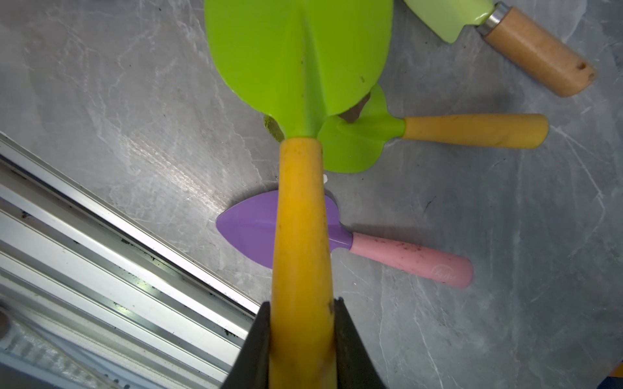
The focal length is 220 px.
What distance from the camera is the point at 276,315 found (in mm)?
71

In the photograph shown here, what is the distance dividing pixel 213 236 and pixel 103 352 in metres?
0.144

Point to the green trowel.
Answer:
[300, 60]

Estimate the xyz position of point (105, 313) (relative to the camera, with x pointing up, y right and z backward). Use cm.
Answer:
(-10.2, -17.6, -19.2)

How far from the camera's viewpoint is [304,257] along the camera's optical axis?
69 mm

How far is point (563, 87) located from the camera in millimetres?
168

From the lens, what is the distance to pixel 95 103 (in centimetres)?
15.9

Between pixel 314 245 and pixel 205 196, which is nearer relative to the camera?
pixel 314 245

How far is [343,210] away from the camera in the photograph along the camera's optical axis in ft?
0.652

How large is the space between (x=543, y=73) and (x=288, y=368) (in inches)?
10.01

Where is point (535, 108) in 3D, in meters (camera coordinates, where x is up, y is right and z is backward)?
(0.070, 0.214, -0.202)

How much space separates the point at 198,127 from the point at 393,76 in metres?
0.162

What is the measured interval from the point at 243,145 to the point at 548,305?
0.375m

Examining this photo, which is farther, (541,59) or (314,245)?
(541,59)

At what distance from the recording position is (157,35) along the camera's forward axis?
0.510 ft

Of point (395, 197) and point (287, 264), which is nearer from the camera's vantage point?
point (287, 264)

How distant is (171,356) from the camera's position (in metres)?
0.209

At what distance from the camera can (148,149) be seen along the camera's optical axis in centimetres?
16.9

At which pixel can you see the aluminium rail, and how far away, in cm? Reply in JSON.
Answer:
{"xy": [101, 255], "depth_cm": 18.5}
